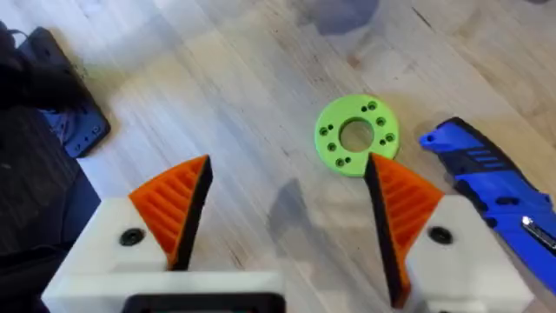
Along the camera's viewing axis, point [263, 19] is 39.3cm out.
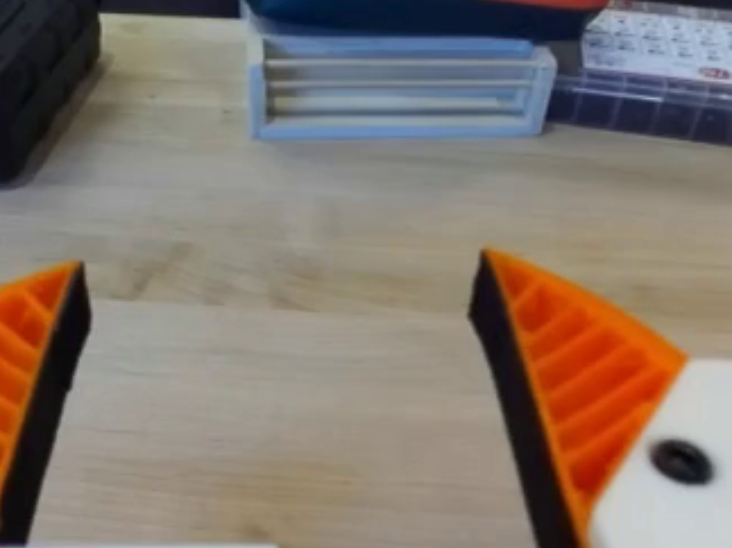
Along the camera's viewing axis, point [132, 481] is 32.4cm out.
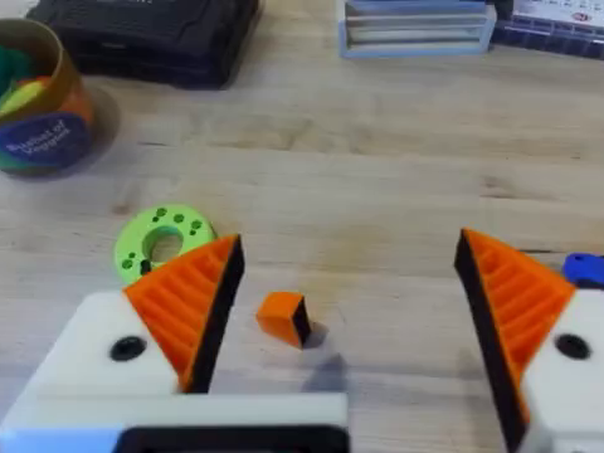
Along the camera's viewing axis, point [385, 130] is 50.4cm out.
